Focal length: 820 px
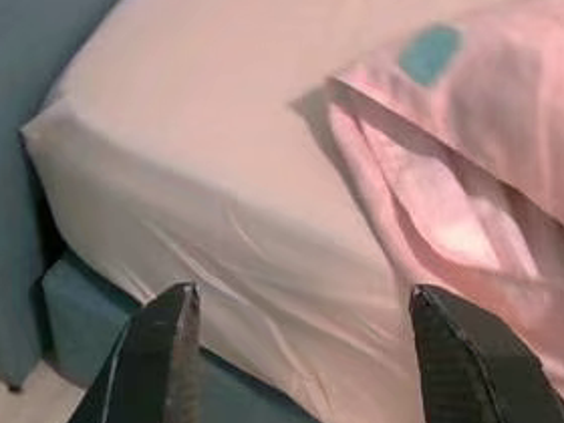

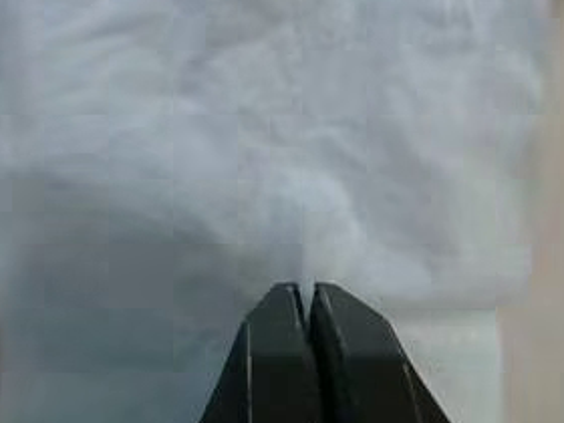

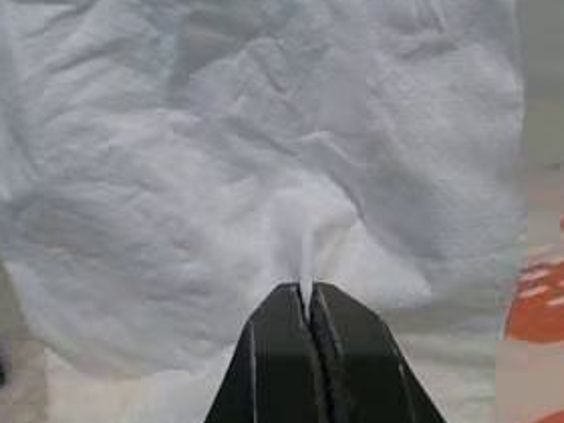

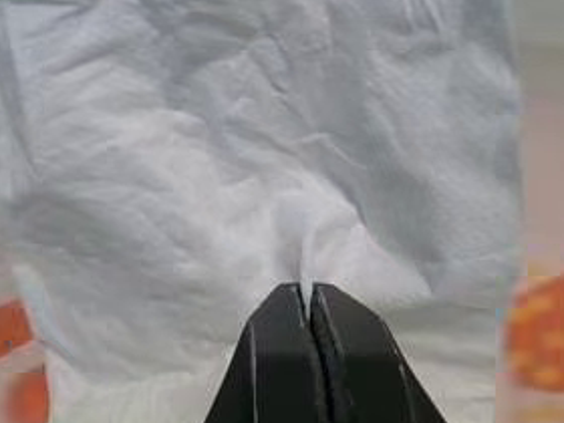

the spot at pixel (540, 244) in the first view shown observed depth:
482 millimeters
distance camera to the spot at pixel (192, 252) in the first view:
563 millimeters
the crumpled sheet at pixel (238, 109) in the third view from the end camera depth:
119 millimeters
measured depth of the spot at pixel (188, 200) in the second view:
114 millimeters
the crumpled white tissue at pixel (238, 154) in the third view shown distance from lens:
129 millimeters
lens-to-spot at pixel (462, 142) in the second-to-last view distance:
118 millimeters
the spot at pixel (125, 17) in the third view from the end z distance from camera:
116 millimeters
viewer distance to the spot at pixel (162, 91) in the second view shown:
118 millimeters
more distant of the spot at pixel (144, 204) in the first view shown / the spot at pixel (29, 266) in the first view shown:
the spot at pixel (29, 266) in the first view shown
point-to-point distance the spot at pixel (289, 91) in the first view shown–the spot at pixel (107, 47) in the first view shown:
133 millimeters
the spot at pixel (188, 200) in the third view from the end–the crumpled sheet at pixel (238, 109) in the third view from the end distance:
15 millimeters
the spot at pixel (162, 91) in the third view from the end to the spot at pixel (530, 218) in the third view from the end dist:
58 millimeters
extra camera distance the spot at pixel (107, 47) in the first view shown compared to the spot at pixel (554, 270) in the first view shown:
111 millimeters
